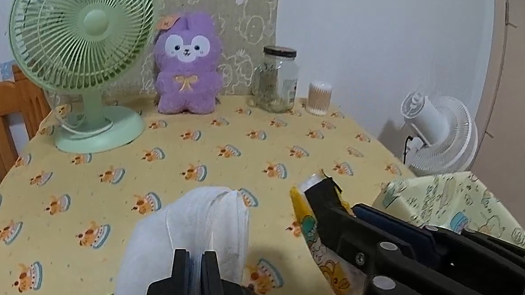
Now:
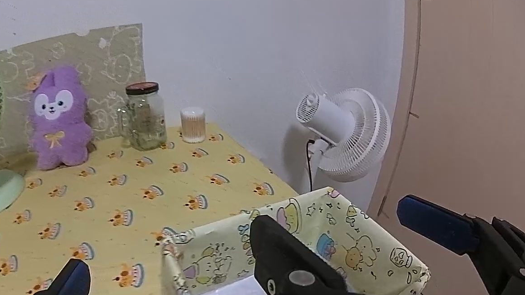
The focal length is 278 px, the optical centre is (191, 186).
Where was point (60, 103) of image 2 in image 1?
[197, 48]
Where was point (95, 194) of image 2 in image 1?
[237, 143]
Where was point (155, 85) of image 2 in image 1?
[294, 51]
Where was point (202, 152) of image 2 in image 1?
[330, 125]
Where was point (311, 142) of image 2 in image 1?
[410, 139]
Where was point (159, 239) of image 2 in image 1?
hidden
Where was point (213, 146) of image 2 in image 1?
[338, 122]
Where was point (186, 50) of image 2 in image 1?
[315, 25]
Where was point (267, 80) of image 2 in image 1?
[378, 71]
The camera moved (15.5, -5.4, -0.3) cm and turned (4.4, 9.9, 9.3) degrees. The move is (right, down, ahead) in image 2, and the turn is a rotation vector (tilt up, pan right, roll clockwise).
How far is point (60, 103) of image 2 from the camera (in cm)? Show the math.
Same point in image 1: (197, 48)
Lens distortion: too large to triangulate
Depth: about 51.6 cm
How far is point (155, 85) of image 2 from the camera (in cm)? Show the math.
Same point in image 1: (294, 51)
Lens distortion: too large to triangulate
Depth: about 54.6 cm
